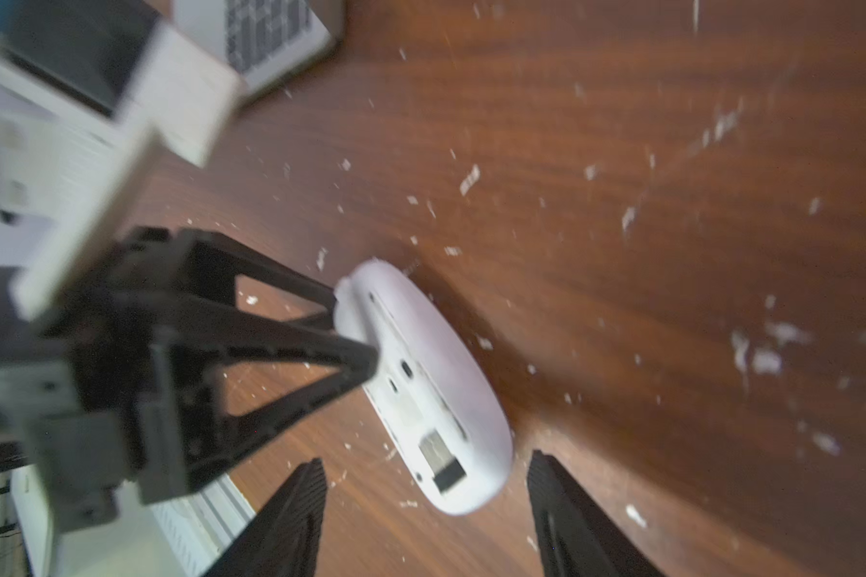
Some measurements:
Question: Quick check: fingertips to the white mouse at column 431, row 396, along the approach axis, how far in m? Roughly is fine.
Answer: 0.04 meters

Question: Is the pointing axis of your fingers within 0.023 meters of the white mouse at column 431, row 396? Write 1 for yes and 0 for no.
Answer: 1

